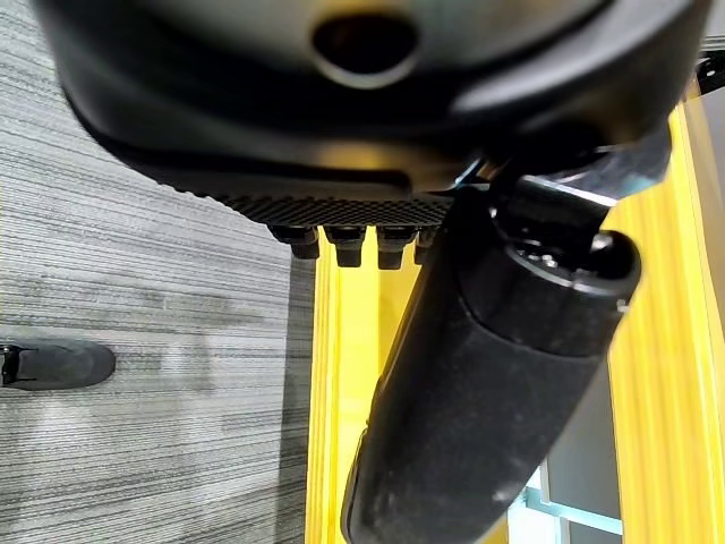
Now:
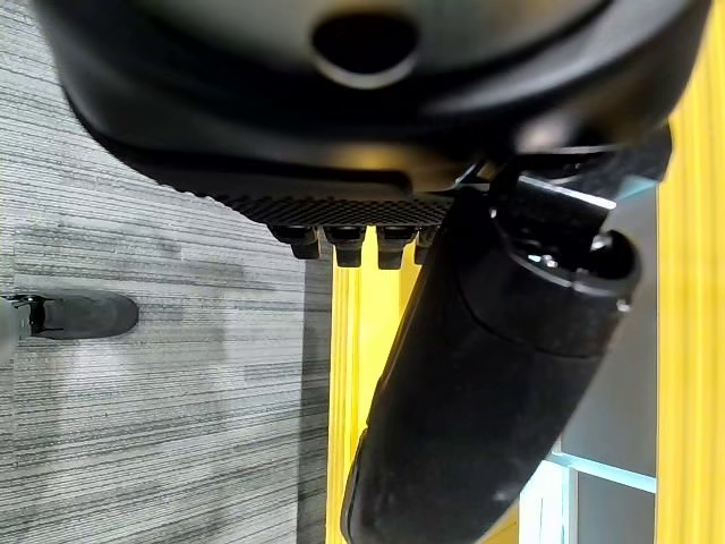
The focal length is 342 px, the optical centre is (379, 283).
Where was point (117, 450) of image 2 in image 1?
[82, 508]
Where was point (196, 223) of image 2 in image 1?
[180, 273]
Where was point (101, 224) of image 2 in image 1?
[85, 275]
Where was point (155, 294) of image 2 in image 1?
[134, 343]
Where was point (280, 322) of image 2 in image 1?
[260, 369]
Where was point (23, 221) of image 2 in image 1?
[6, 272]
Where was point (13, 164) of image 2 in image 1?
[2, 218]
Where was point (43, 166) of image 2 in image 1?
[32, 219]
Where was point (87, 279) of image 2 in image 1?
[66, 329]
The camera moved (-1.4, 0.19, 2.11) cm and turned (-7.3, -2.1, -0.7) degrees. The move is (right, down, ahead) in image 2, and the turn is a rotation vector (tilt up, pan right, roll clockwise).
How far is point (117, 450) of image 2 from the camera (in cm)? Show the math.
In image 1: (82, 508)
Lens distortion: small
Without the rotation = (82, 508) rotated by (7.3, 2.1, 0.7) degrees = (120, 442)
Shift in y = 442 - 450 = -8 px, too small to triangulate
Depth: about 49.3 cm
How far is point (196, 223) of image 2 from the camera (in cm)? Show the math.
In image 1: (180, 273)
Lens distortion: small
Without the rotation = (180, 273) rotated by (7.3, 2.1, 0.7) degrees = (195, 227)
Shift in y = 227 - 223 = 4 px, too small to triangulate
Depth: about 55.3 cm
